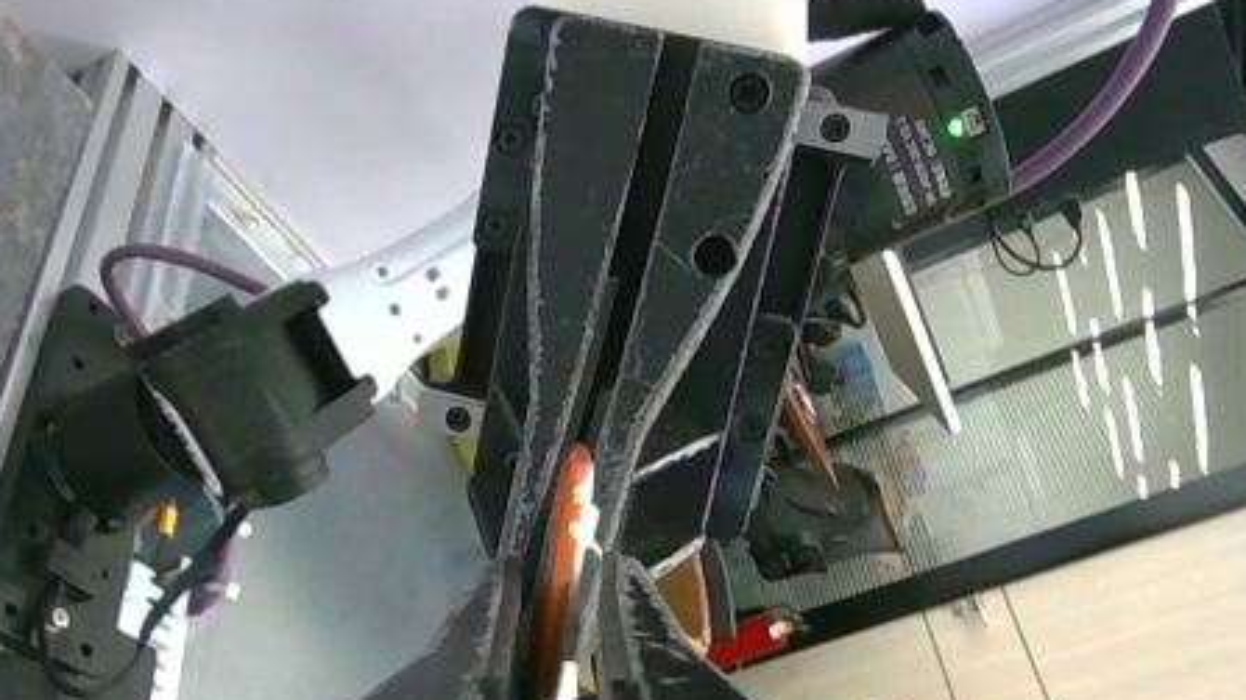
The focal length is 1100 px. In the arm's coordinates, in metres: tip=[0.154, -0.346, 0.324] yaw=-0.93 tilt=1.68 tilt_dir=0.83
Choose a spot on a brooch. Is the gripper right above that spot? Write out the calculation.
Brooch: pixel (567, 525)
Spot straight below the gripper: (561, 568)
Offset right in the image ~ -0.002 m
Offset up in the image ~ 0.005 m
Image right, in the arm's axes = (cos(yaw), sin(yaw)) = (cos(-0.93), sin(-0.93)) = (0.598, -0.802)
Image up, in the arm's axes = (-sin(yaw), cos(yaw)) = (0.802, 0.598)
Move = offset right * image right + offset up * image up = -0.002 * (0.598, -0.802) + 0.005 * (0.802, 0.598) = (0.003, 0.005) m
Goal = tip + move = (0.154, -0.346) + (0.003, 0.005) = (0.157, -0.341) m
Distance to move = sqrt(0.003**2 + 0.005**2) = 0.006 m
Lined up (within 0.02 m)? 0.006 < 0.02, so yes
